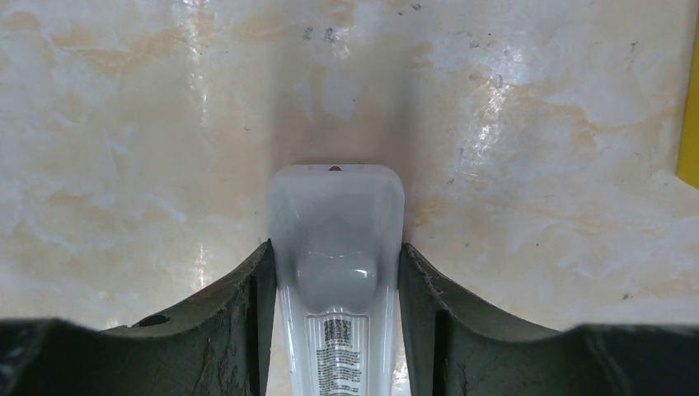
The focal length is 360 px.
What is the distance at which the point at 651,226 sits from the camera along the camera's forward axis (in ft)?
0.45

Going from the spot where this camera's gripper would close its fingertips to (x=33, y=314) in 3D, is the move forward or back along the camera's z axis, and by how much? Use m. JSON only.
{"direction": "forward", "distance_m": 0.042}

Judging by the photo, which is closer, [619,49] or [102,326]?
[619,49]

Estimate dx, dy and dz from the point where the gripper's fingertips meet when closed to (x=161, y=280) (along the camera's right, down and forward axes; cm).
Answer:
(-8.7, 1.9, 2.3)

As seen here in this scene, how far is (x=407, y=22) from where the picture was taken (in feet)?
0.37

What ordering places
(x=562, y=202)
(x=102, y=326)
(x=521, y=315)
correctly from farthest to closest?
(x=102, y=326) > (x=521, y=315) > (x=562, y=202)

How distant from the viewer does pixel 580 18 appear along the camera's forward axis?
10.7 cm

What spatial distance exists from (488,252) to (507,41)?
0.265ft

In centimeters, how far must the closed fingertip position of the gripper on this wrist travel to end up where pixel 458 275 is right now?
5.3

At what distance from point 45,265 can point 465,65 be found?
0.21m

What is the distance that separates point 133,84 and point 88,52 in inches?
0.69

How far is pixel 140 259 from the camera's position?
167mm

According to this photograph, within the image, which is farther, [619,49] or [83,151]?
[83,151]

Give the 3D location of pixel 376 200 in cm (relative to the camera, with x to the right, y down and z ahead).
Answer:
(0.9, 0.0, 12.5)

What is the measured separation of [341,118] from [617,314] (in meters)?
0.15

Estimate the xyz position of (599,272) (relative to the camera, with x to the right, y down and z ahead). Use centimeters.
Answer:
(10.4, 3.0, 14.7)

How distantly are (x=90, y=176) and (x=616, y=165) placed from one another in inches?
8.09

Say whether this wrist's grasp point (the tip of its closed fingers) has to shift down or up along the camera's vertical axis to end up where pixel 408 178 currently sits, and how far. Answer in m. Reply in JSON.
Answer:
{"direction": "up", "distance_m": 0.029}

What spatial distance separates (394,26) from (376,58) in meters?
0.01

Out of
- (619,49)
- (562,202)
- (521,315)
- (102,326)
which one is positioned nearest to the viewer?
(619,49)

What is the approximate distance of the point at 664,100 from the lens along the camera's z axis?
115 millimetres

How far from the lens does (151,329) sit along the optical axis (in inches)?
2.46

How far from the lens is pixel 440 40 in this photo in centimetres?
11.3

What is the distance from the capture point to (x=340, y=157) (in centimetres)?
13.4

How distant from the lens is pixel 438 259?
0.15 m

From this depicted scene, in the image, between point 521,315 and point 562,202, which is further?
point 521,315

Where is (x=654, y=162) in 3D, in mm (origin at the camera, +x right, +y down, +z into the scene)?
(108, -13, 125)
